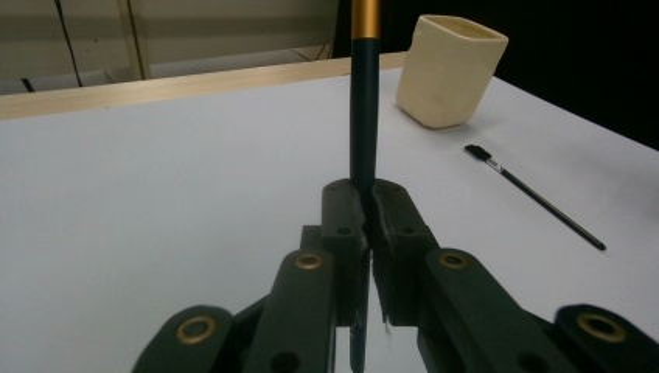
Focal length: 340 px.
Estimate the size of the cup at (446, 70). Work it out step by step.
True span: about 13.8 cm
Opposite edges: (425, 124), (467, 20)
Span in the image = sqrt((467 - 425)^2 + (124 - 20)^2) = 112 px
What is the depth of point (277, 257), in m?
0.23
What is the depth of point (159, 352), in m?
0.05
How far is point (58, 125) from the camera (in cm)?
29.7
